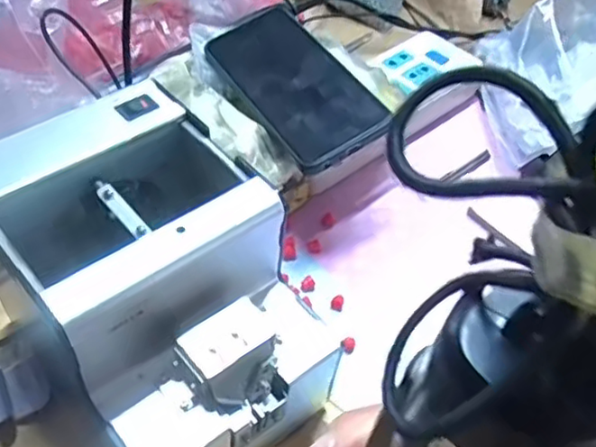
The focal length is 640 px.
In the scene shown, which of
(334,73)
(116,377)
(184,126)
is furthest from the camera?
(334,73)

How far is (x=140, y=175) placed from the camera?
0.362 m

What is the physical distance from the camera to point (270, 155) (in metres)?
0.480

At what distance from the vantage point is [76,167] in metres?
0.342

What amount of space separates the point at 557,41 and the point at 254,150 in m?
0.366

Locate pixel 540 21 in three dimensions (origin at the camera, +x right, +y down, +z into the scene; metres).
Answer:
(0.243, -0.203, 0.660)

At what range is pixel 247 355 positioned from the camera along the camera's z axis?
12.46 inches

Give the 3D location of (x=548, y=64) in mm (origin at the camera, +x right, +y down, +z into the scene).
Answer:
(254, -161, 665)

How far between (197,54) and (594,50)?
0.370m

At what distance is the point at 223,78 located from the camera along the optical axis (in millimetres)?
518

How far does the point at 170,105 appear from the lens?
37.1 cm

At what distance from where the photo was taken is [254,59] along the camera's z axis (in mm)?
530

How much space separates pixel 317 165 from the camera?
45.6 cm

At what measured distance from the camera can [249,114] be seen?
494 mm

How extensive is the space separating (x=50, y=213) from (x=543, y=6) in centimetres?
55.5

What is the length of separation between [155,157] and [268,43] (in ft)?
0.708

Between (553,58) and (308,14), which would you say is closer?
(553,58)

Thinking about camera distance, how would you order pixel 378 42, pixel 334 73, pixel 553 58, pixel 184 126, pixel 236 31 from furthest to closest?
pixel 378 42
pixel 553 58
pixel 236 31
pixel 334 73
pixel 184 126

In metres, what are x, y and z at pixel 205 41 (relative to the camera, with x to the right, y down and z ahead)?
(-0.080, -0.156, 0.557)

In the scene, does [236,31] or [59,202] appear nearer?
[59,202]

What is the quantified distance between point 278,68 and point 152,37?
148 mm

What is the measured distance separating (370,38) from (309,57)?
0.853 feet

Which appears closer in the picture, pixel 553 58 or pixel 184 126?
pixel 184 126
